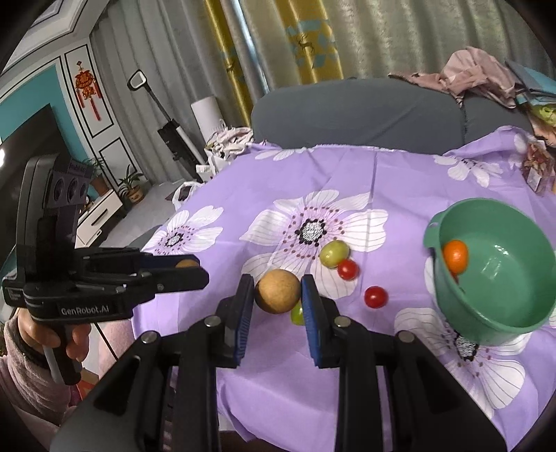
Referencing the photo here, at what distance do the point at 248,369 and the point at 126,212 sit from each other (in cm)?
228.6

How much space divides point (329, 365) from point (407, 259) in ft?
0.751

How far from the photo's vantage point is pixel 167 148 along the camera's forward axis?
1705 mm

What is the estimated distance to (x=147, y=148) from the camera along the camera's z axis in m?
1.795

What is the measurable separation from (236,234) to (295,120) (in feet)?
1.638

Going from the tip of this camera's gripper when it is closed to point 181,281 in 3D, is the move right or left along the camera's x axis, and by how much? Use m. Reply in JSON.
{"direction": "left", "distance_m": 0.069}

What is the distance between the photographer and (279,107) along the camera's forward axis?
698 mm

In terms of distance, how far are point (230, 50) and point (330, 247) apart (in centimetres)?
126.3

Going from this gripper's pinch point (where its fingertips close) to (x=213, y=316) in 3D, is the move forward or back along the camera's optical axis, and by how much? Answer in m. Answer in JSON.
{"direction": "back", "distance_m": 0.049}

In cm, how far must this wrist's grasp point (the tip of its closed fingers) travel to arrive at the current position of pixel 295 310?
11.9

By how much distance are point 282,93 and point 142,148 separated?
73.36 inches

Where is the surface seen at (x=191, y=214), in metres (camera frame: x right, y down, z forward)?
(-0.225, -0.035, 0.519)

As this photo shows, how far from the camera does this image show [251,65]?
91.3 cm

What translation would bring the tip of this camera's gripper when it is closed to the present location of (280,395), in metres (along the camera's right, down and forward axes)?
(0.000, 0.119, 0.025)

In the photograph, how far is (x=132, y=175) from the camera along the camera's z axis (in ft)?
6.396

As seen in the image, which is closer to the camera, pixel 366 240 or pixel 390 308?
pixel 390 308

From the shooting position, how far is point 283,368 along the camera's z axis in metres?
0.185

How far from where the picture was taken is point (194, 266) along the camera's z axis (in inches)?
5.91

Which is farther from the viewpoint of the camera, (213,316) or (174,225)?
(174,225)

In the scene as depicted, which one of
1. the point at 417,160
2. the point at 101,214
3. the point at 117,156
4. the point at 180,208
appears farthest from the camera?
the point at 117,156

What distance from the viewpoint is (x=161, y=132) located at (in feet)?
3.904

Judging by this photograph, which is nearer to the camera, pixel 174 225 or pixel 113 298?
pixel 113 298

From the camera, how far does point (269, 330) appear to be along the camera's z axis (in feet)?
0.779

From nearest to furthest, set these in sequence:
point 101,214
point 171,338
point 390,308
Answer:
point 171,338
point 390,308
point 101,214

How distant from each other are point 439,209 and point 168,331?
48.4 centimetres

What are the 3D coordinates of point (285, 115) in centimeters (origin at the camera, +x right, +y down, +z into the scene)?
(2.3, -40.3, 69.6)

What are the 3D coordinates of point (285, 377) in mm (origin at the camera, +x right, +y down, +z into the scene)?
(6, 148, 174)
